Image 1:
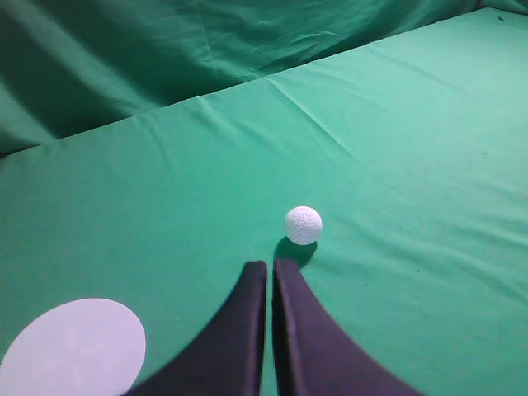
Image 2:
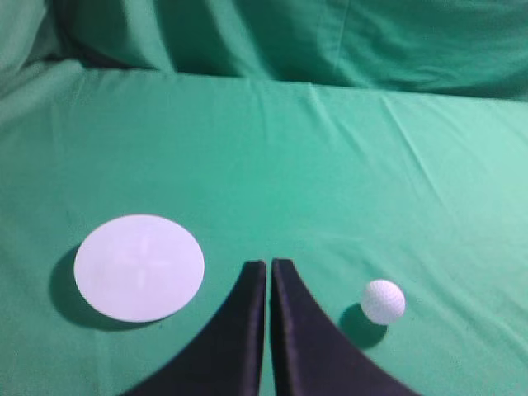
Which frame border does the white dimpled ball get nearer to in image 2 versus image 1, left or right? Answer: Right.
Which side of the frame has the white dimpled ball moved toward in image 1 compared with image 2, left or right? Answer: Left.
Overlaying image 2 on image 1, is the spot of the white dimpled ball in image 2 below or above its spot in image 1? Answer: Below.
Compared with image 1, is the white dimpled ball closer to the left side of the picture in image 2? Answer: No.
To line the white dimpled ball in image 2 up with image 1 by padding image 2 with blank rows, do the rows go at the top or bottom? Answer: Bottom.
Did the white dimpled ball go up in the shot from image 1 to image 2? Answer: No.
